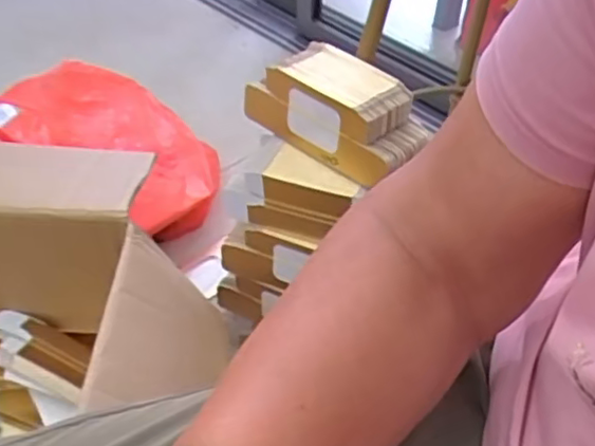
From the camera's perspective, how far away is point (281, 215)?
74.0 cm

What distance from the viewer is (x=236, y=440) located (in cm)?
24.9

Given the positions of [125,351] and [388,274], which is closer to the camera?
[388,274]

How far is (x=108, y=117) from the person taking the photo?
106.5 centimetres

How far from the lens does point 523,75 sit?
24.8 centimetres

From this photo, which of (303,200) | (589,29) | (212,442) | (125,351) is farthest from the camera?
(303,200)

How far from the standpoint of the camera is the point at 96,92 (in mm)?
1063

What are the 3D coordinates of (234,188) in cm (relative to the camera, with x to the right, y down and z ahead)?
(-6.8, -3.7, 74.6)

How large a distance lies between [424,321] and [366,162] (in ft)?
1.289

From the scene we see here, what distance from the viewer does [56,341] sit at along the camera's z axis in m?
0.834

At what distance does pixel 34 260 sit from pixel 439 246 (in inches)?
24.18

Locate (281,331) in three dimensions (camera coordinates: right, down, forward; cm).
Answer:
(-0.6, 4.5, 28.7)

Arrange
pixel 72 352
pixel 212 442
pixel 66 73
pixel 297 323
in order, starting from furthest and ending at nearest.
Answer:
pixel 66 73
pixel 72 352
pixel 297 323
pixel 212 442

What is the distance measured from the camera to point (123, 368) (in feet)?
2.039

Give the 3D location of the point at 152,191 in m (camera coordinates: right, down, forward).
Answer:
(-0.212, -0.047, 1.029)

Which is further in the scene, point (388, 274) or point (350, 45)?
point (350, 45)

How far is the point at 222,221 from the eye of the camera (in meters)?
1.125

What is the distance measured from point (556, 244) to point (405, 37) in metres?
1.356

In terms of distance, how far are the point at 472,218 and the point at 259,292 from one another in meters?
0.567

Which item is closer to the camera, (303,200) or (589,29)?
(589,29)

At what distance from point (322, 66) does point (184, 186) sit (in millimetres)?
422

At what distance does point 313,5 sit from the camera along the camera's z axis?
1.470m

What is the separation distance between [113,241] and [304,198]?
220 millimetres
